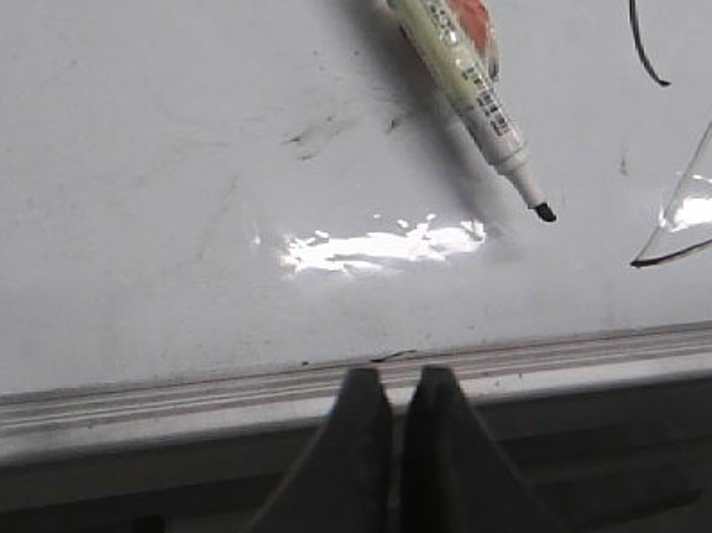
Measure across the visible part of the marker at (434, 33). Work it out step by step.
True span ≈ 1.5 cm
Endpoints: (415, 46), (456, 21)
Span in the image = √((456 − 415)² + (46 − 21)²) = 48 px
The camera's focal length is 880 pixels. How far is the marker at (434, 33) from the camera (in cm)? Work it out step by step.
Depth = focal length × true span / span in the image = 880 × 1.5 / 48 = 27.5 cm
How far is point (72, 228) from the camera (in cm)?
25.6
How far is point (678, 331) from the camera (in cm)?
31.6
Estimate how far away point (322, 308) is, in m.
0.279
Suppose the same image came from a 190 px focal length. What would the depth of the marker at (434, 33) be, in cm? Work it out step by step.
Depth = focal length × true span / span in the image = 190 × 1.5 / 48 = 5.9 cm
